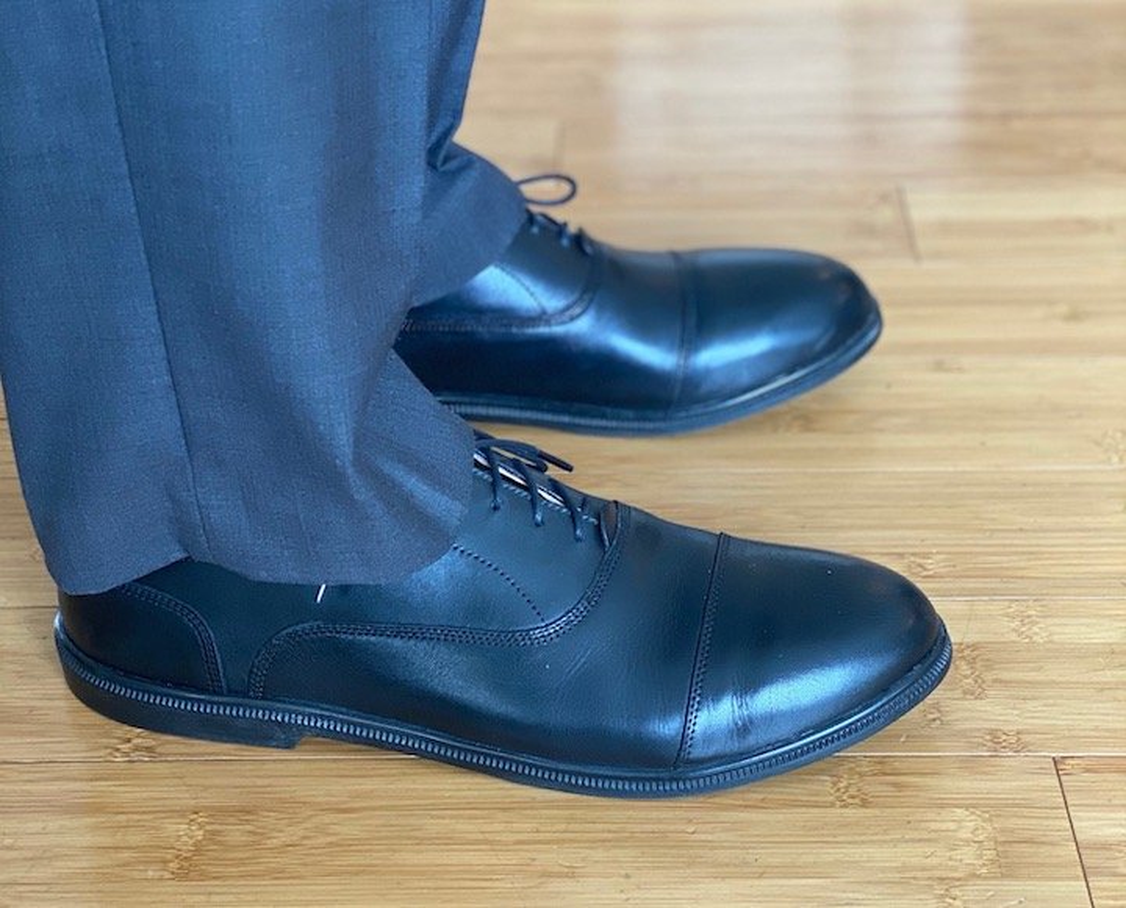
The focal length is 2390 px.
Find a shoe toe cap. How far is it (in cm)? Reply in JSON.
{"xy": [798, 649], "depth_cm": 80.4}
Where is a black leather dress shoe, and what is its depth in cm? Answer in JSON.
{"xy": [532, 650], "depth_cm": 80.4}
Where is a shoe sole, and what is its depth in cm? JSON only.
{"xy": [449, 749], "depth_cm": 81.6}
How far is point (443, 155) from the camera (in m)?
0.95
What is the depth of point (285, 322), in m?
0.71
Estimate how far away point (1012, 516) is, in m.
0.95
